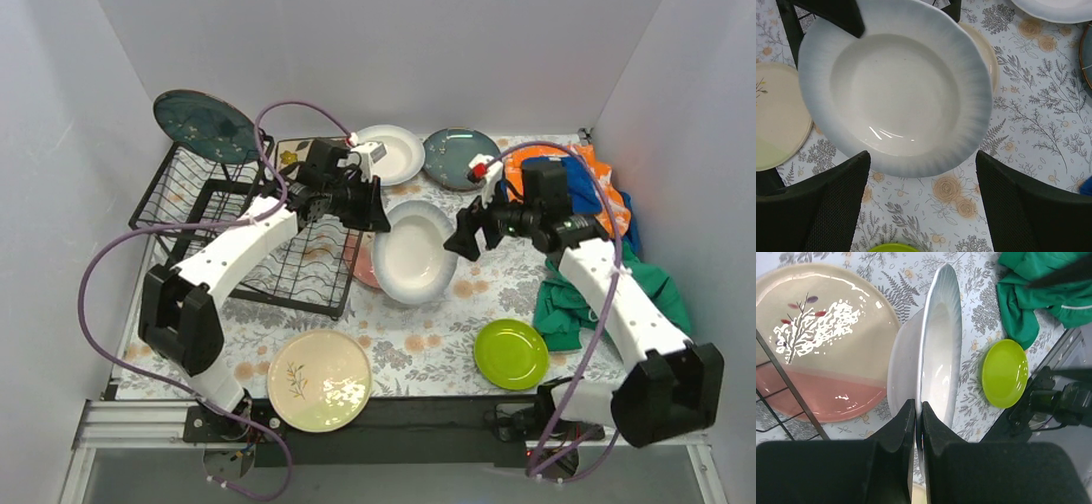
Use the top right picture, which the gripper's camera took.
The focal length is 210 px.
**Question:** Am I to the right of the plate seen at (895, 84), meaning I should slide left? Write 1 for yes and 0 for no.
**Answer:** 1

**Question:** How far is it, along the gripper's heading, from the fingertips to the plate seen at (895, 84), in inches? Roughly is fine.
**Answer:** Looks like 4 inches.

